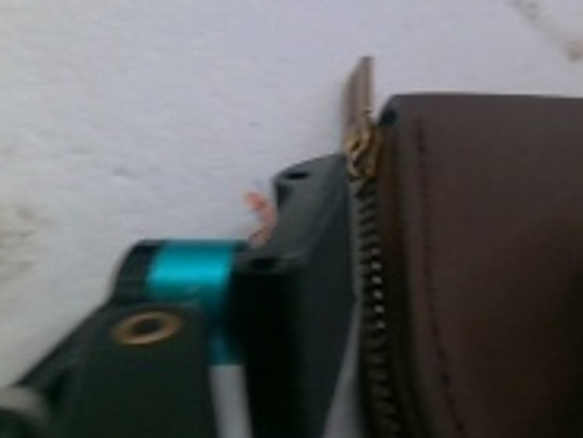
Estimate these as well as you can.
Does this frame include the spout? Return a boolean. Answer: False
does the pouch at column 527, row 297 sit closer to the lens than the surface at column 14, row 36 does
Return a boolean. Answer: True
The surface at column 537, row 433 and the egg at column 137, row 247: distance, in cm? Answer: No egg in view
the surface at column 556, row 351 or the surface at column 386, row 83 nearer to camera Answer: The surface at column 556, row 351
